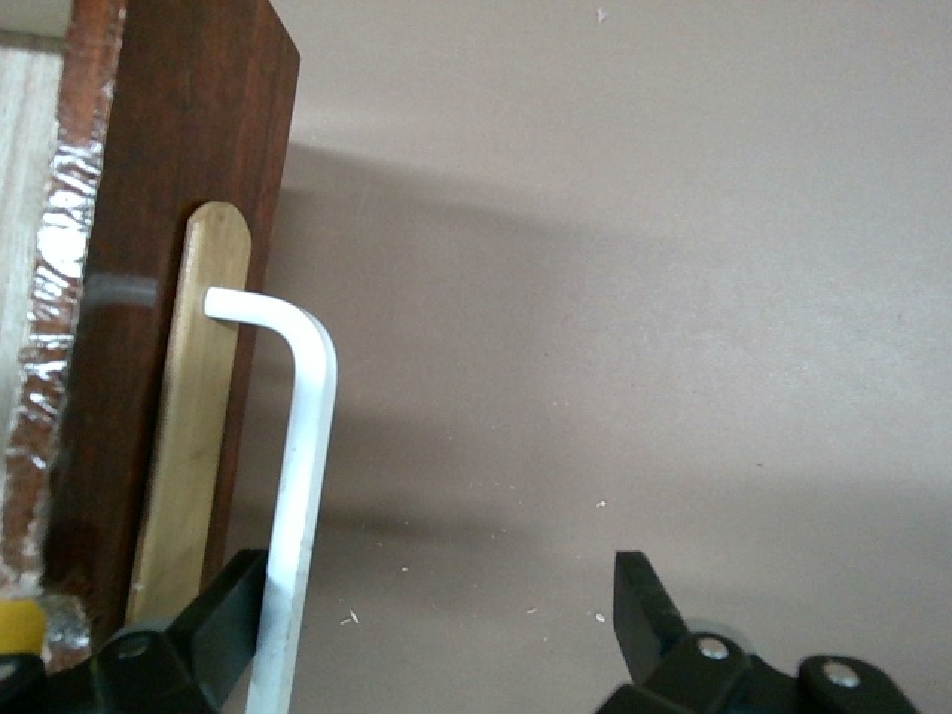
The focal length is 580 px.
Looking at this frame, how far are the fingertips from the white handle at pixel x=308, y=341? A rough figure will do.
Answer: About 3 in
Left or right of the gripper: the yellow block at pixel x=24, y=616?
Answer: Left
